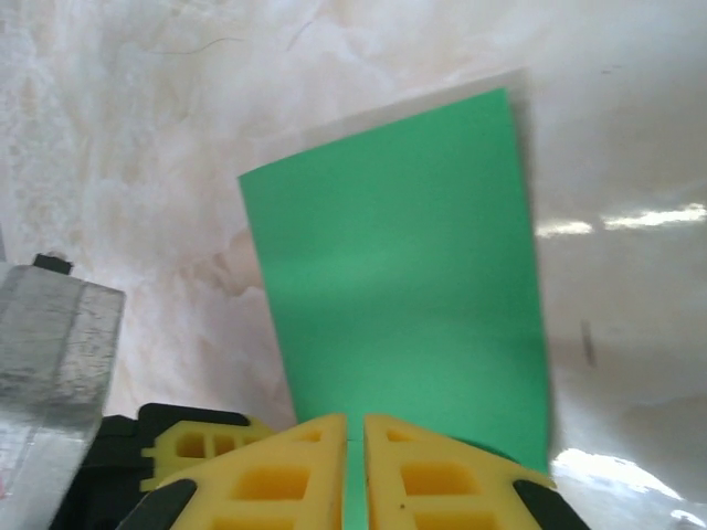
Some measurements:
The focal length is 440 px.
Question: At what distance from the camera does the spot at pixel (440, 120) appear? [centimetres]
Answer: around 11.2 cm

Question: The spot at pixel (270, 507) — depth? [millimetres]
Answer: around 57 mm

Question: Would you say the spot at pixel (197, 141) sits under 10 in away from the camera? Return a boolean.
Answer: true

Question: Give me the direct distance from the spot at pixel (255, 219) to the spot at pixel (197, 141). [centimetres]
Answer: around 5.3 cm

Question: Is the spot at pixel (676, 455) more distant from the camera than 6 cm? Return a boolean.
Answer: true

